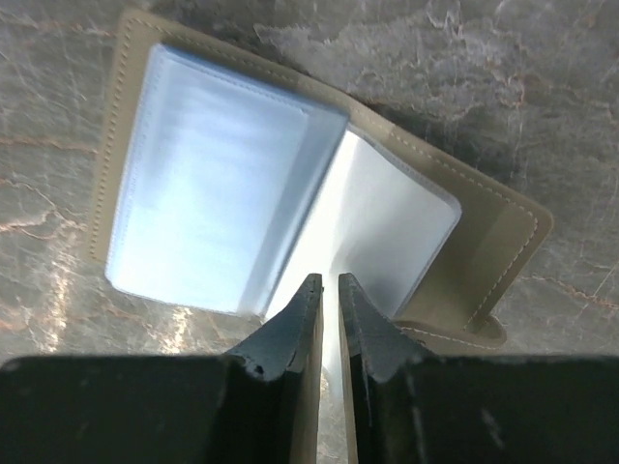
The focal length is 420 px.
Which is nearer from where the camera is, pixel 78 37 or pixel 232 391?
pixel 232 391

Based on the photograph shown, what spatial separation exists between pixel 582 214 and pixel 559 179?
0.02 metres

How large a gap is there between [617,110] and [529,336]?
0.10 m

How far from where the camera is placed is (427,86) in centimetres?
14.5

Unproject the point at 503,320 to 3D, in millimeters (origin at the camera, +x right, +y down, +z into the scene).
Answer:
(83, 38, 173)

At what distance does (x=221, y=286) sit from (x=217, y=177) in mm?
48

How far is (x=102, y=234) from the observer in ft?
0.67

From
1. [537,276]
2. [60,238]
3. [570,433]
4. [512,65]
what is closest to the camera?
[570,433]

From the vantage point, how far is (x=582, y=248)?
15.3cm

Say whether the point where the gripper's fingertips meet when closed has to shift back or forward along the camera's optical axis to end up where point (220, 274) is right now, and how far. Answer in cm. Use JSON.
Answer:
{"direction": "forward", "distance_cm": 2.6}

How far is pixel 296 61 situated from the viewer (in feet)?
0.50

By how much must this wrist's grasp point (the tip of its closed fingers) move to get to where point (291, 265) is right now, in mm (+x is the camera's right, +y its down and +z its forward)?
(-15, -4, 23)

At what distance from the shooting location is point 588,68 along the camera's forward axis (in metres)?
0.13

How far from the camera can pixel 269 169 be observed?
15.4 cm

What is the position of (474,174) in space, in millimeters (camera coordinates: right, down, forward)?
(61, -21, 151)

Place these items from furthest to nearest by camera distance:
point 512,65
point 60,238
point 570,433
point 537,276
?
1. point 60,238
2. point 537,276
3. point 512,65
4. point 570,433

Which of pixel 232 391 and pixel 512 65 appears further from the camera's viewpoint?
pixel 512 65

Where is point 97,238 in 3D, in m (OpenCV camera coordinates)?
(-0.101, 0.003, 0.205)

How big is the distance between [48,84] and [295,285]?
0.13 m

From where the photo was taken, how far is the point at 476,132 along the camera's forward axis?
147 mm

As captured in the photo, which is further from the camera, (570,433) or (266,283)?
(266,283)

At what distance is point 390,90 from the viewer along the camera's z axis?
0.15 m

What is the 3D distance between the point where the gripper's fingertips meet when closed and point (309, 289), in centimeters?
2.7

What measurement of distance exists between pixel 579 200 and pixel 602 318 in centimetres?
5.3

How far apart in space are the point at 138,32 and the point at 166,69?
3.4cm

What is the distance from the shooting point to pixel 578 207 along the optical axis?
5.83 inches

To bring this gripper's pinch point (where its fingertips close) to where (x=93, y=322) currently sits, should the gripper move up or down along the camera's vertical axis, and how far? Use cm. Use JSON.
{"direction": "down", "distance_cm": 3.0}
